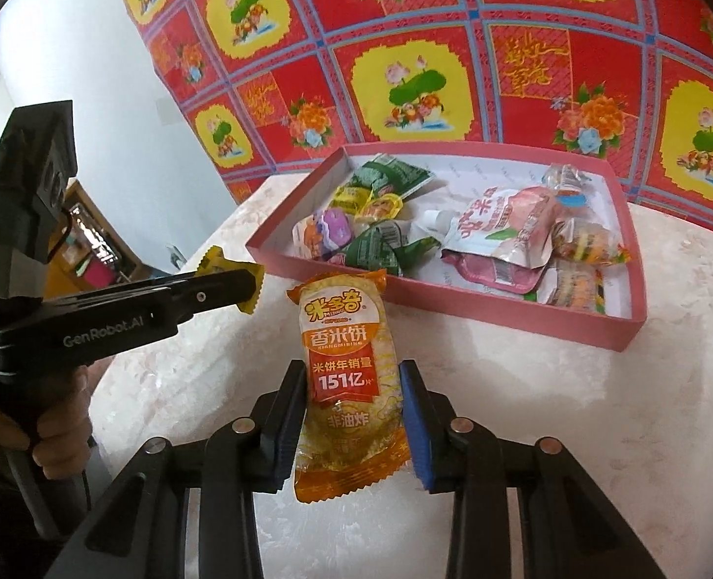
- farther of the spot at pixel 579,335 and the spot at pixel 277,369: the spot at pixel 277,369
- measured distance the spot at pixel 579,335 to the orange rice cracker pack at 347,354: 13 cm
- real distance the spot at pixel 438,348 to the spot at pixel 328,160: 23 cm
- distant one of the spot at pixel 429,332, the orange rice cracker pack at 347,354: the spot at pixel 429,332
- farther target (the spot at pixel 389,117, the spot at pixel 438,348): the spot at pixel 389,117
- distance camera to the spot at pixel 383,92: 25 cm
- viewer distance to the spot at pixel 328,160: 30 cm
